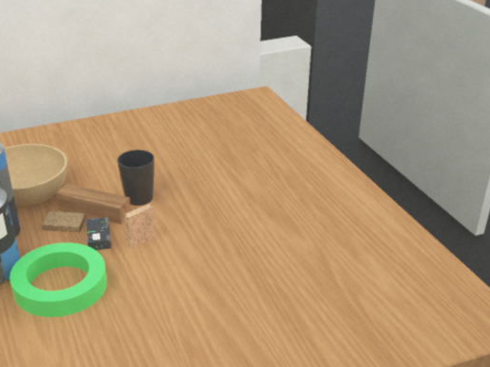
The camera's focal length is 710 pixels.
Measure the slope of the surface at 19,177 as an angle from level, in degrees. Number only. 1
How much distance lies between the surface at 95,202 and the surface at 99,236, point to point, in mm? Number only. 64
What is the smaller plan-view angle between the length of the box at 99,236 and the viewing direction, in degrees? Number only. 13
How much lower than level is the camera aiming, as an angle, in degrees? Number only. 32
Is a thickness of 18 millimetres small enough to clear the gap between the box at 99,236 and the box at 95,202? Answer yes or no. No
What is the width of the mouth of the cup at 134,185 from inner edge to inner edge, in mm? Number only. 49
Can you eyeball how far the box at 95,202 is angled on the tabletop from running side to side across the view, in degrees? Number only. 21
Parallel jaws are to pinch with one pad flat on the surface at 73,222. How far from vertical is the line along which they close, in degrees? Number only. 2
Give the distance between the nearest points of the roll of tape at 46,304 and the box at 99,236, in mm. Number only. 17
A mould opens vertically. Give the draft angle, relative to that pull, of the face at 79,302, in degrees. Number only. 0
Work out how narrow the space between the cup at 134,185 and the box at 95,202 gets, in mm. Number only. 19
